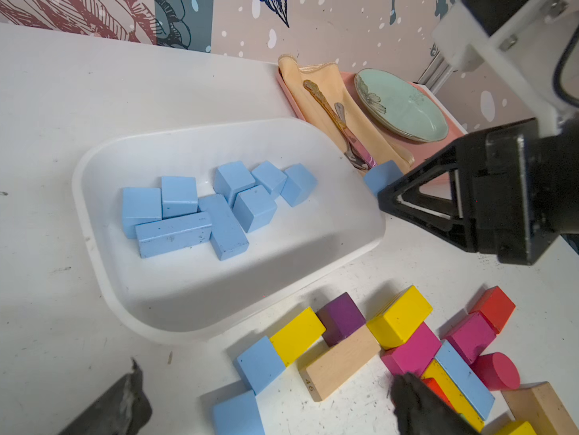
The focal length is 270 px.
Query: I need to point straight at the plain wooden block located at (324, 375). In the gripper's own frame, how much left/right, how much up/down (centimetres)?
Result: Right 4.7 cm and down 10.3 cm.
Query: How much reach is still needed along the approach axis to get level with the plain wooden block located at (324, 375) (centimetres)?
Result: 8.0 cm.
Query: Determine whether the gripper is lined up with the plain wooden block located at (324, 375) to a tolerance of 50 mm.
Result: No.
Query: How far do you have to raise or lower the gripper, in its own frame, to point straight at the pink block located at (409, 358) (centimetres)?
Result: Down 11.7 cm.
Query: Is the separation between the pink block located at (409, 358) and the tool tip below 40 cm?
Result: Yes.
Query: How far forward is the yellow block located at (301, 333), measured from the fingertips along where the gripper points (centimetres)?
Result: 10.4 cm.
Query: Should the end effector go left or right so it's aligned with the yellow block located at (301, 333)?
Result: Right.
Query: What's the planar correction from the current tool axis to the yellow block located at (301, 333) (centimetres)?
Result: Right 3.0 cm and down 8.6 cm.
